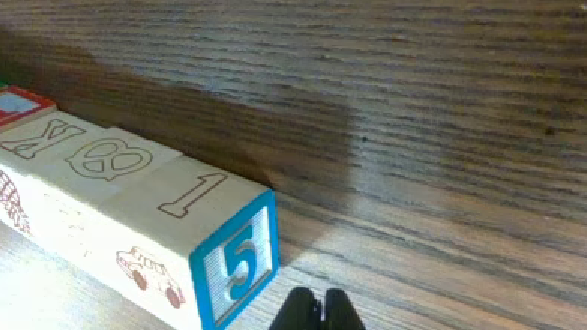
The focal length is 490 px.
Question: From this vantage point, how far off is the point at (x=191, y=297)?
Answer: 110mm

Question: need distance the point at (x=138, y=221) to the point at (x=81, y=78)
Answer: 62mm

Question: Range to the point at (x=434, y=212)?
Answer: 98mm

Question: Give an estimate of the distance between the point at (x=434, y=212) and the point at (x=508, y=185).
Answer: 17mm

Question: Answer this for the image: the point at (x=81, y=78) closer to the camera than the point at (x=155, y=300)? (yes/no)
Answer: no

